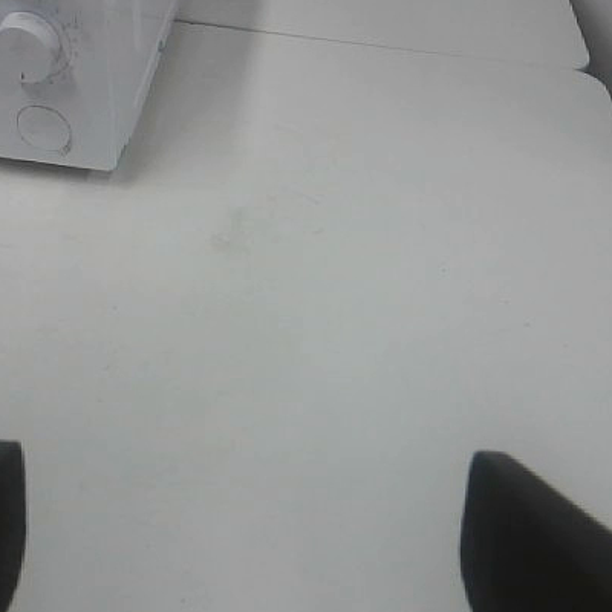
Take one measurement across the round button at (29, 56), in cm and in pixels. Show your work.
Actual size ≈ 3.9 cm
Endpoints: (29, 13), (29, 83)
Apparent size = 83 - 13 = 70 px
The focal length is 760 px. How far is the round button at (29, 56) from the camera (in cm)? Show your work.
Depth = focal length · actual size / apparent size = 760 · 3.9 / 70 = 42.3 cm
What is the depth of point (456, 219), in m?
0.527
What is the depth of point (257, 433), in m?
0.400
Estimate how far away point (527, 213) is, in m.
0.535
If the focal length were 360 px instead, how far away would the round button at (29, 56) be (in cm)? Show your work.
Depth = focal length · actual size / apparent size = 360 · 3.9 / 70 = 20.1 cm
